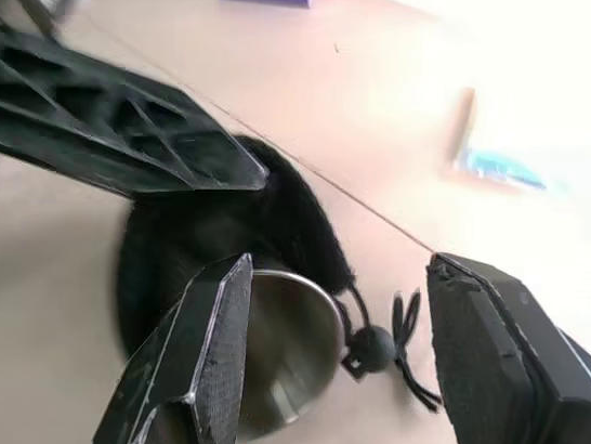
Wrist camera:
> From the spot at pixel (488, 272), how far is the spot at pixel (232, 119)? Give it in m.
0.276 m
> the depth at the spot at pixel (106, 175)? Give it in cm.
9.2 cm
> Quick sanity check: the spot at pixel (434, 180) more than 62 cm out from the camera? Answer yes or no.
no
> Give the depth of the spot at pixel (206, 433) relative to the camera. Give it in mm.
62 mm
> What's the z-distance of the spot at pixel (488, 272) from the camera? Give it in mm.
81 mm
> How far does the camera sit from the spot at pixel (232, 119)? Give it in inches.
12.9 in
